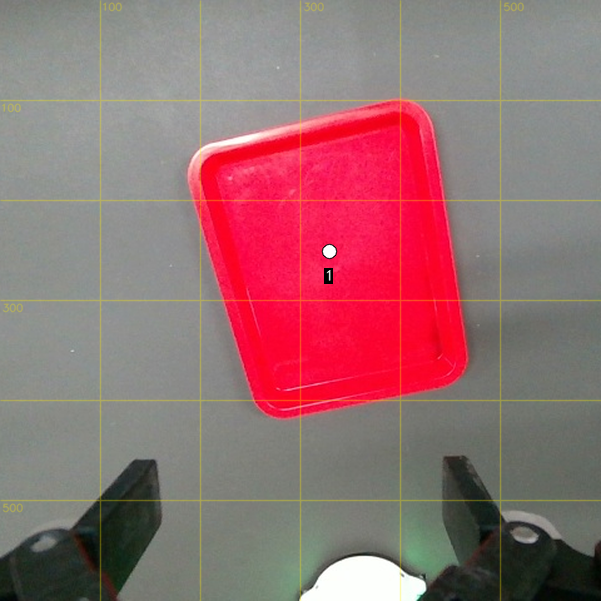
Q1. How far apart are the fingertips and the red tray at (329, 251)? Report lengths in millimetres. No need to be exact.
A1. 422 mm

